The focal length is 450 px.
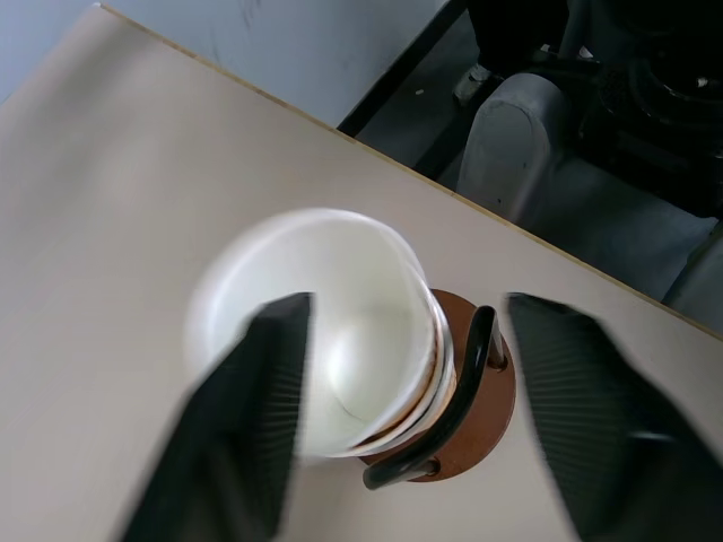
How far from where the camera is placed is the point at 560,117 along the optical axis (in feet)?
1.24

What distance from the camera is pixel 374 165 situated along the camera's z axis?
29.1cm

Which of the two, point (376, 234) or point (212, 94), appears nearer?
point (376, 234)

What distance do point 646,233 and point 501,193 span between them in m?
0.71

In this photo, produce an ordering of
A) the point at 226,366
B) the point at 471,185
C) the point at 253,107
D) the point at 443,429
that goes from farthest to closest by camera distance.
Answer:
the point at 471,185, the point at 253,107, the point at 443,429, the point at 226,366

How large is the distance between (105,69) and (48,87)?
0.07 metres

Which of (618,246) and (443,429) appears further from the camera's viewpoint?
(618,246)

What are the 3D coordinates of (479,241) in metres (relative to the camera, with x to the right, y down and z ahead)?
(0.066, -0.018, 0.250)

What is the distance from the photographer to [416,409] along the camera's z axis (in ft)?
0.51

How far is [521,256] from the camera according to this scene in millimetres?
240

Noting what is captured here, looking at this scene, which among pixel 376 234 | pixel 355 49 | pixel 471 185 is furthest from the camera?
pixel 355 49

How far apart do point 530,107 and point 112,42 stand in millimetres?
401

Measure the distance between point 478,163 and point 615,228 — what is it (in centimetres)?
71.9

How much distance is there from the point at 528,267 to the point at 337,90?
2.642ft

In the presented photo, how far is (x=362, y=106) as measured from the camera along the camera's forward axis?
100.9 cm

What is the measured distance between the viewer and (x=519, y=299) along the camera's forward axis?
0.337 feet

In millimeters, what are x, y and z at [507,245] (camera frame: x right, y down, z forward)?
(80, -15, 244)

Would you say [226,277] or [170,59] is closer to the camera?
[226,277]

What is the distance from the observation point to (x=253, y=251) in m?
0.16

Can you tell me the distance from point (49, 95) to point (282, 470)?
0.52 m

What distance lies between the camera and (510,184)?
1.367ft

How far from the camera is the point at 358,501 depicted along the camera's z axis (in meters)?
0.21

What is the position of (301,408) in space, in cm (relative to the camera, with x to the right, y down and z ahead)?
(-1.2, 2.7, 8.9)
